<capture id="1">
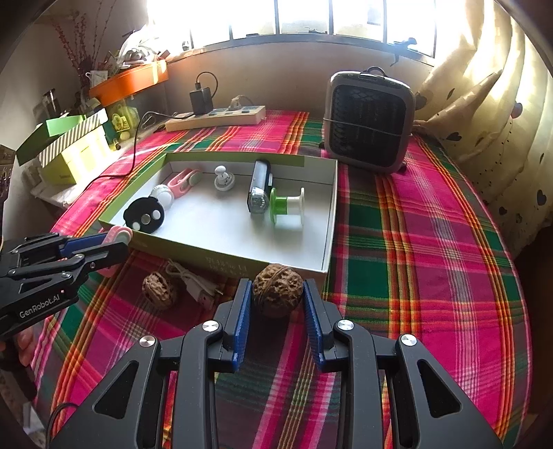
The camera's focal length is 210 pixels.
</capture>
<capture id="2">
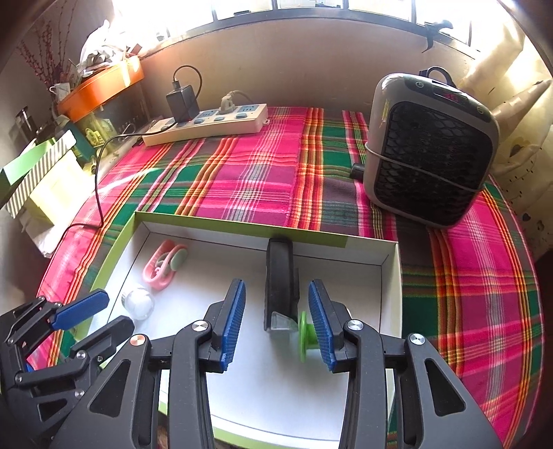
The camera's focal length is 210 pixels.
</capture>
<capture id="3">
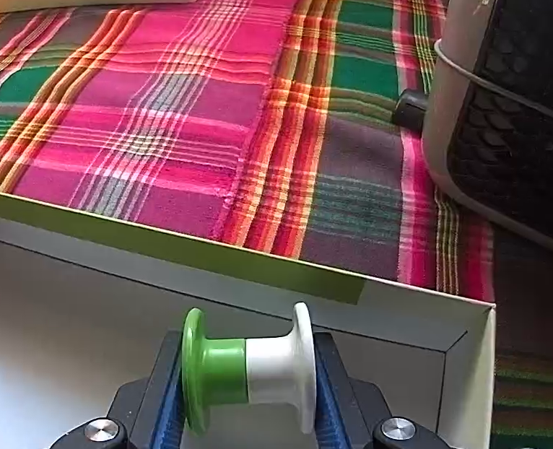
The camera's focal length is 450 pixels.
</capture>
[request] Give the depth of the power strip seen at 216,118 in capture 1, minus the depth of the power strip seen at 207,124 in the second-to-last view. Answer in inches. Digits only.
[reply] 4.1
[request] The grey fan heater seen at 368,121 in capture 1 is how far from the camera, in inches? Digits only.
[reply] 8.5
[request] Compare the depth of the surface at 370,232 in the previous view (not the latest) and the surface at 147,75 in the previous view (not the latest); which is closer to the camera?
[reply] surface at 370,232 in the previous view (not the latest)
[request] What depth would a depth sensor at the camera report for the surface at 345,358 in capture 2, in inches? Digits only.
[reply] 2.5
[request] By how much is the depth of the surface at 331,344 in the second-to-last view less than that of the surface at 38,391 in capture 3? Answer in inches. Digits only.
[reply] 2.1
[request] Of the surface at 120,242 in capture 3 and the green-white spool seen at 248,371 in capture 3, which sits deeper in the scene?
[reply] surface at 120,242 in capture 3
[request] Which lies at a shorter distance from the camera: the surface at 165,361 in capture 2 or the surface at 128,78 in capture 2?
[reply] surface at 165,361 in capture 2
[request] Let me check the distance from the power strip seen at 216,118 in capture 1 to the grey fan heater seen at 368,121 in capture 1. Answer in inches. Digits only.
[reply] 13.2
